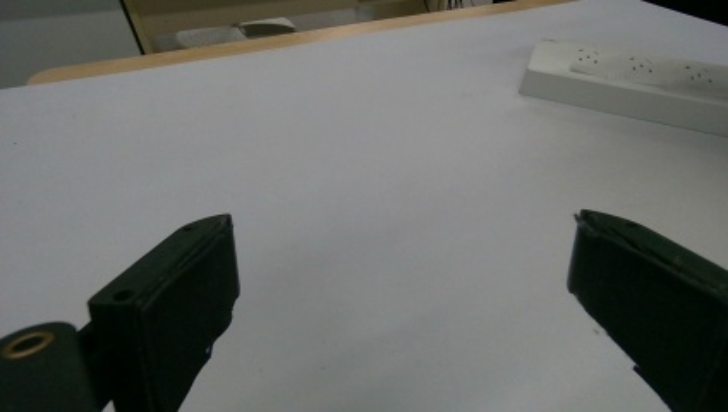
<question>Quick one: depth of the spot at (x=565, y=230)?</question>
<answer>approximately 8.6 in</answer>
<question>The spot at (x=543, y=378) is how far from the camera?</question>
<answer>approximately 6.2 in</answer>
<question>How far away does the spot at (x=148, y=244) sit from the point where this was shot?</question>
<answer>approximately 8.2 in</answer>
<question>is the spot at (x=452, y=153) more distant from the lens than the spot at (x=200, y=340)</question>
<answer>yep</answer>
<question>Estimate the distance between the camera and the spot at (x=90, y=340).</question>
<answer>approximately 2.4 in</answer>
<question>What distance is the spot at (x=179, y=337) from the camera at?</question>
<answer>approximately 2.7 in</answer>
